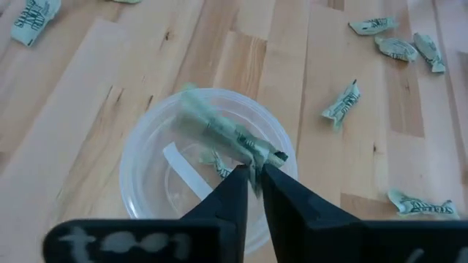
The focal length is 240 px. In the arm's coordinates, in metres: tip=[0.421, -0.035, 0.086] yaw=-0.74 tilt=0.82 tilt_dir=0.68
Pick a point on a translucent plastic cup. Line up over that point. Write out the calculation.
Translucent plastic cup: at (195, 157)
Where the gripper would land: (230, 206)
Offset right in the picture ~ -0.031 m
Offset up in the picture ~ 0.038 m
Picture right, in the arm's axes = (cos(yaw), sin(yaw)) = (cos(-0.74), sin(-0.74)) = (0.738, -0.674)
Picture up, in the arm's axes = (-sin(yaw), cos(yaw)) = (0.674, 0.738)
Move = offset right * picture right + offset up * picture up = -0.031 * (0.738, -0.674) + 0.038 * (0.674, 0.738) = (0.003, 0.049) m
Target = tip + move = (0.421, -0.035) + (0.003, 0.049) = (0.424, 0.014) m
Distance to move = sqrt(0.003**2 + 0.049**2) = 0.049 m
Lined up before moving (within 0.02 m)? 0.049 >= 0.02, so no
